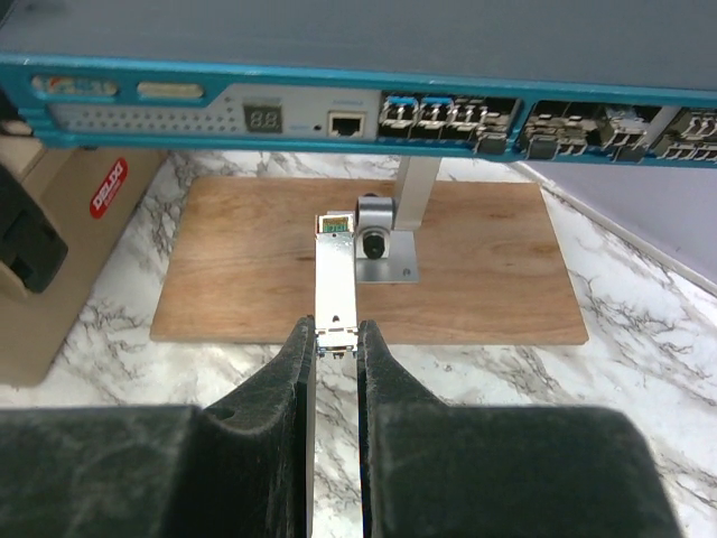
How far does the slim silver plug near <336, 274> lie from the point of view of this shot?
1. 5.7 in
2. 3.2 in
3. 1.8 in
4. 10.1 in

1.

What's the camera's distance to the board near <225, 269>?
1. 12.3 in
2. 18.6 in

2.

Tell me: the spot at pixel <396, 262> or the spot at pixel <427, 167>, which is nearer the camera?
1. the spot at pixel <396, 262>
2. the spot at pixel <427, 167>

2.

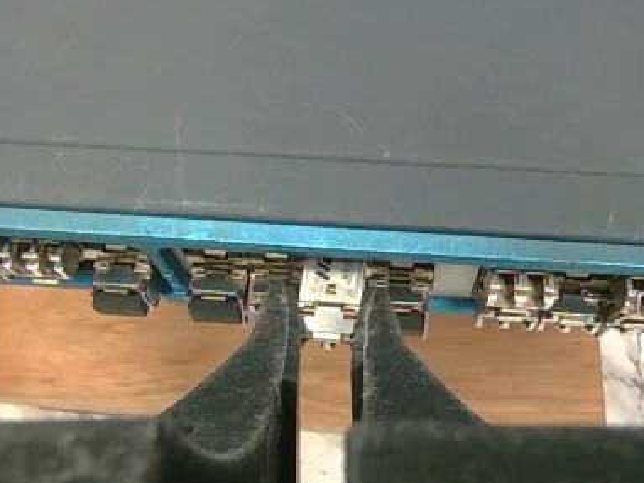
How far does the plug near <330, 293> lie from the point of view of this shot?
1. 5.6 in
2. 3.9 in

1.

What's the camera's distance to the spot at pixel <335, 90>?
1. 11.6 in
2. 6.0 in

2.

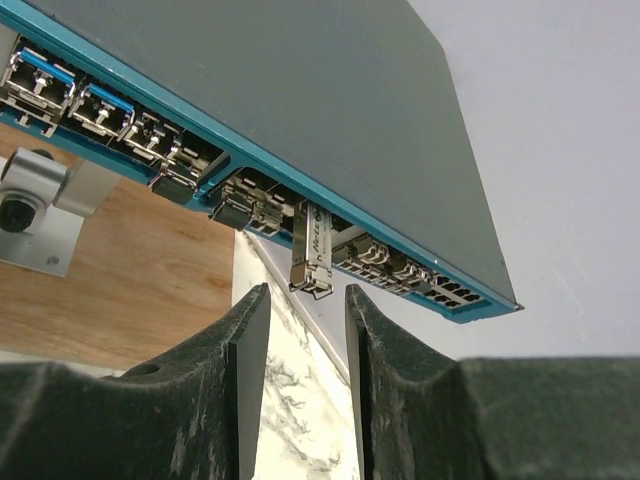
How far does the silver bracket near <40, 214> lie from the point of view of this shot?
1. 18.0 in
2. 12.3 in

2.

What's the camera's distance to the plug near <311, 253>?
1. 2.6 in
2. 8.4 in
3. 3.9 in
4. 5.7 in

4.

